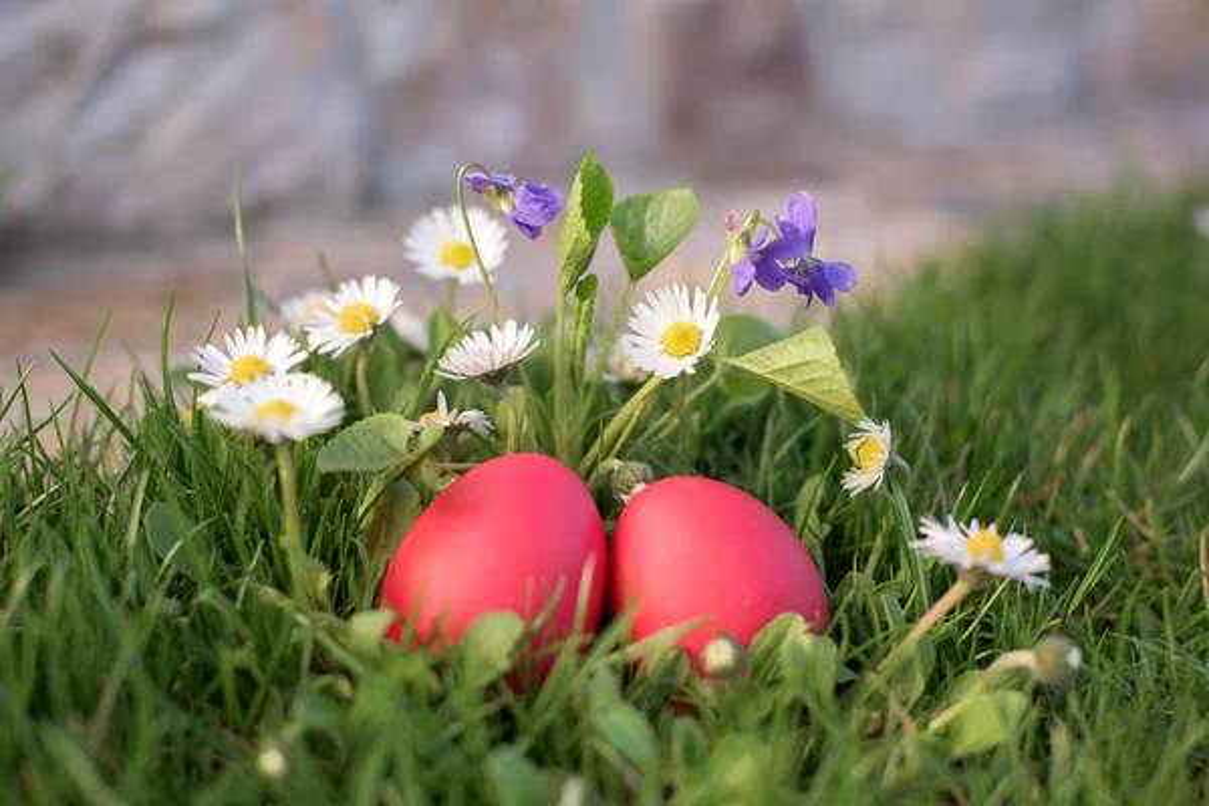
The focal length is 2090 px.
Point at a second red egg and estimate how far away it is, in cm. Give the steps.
Pixel: (708, 565)
Edge pixels: (613, 541), (825, 591)
Apparent size = √((825 − 613)² + (591 − 541)²) = 218 px
Physical size ≈ 4.4 cm
Distance from the camera = focal length × physical size / apparent size = 2090 × 4.4 / 218 = 42.2 cm
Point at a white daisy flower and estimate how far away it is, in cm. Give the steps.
Pixel: (982, 551)
Edge pixels: (919, 530), (1048, 569)
Apparent size = √((1048 − 919)² + (569 − 530)²) = 135 px
Physical size ≈ 2.6 cm
Distance from the camera = focal length × physical size / apparent size = 2090 × 2.6 / 135 = 40.3 cm
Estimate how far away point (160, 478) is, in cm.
45.1
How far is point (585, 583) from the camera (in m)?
0.406
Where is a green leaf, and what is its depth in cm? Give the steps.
Pixel: (804, 371)
Edge pixels: (718, 357), (863, 410)
Apparent size = √((863 − 718)² + (410 − 357)²) = 154 px
Physical size ≈ 3.2 cm
Distance from the camera = focal length × physical size / apparent size = 2090 × 3.2 / 154 = 43.4 cm
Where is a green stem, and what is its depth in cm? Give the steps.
Pixel: (561, 379)
Edge pixels: (559, 458), (561, 291)
Apparent size = √((561 − 559)² + (458 − 291)²) = 167 px
Physical size ≈ 3.7 cm
Distance from the camera = focal length × physical size / apparent size = 2090 × 3.7 / 167 = 46.3 cm
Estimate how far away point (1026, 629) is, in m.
0.453
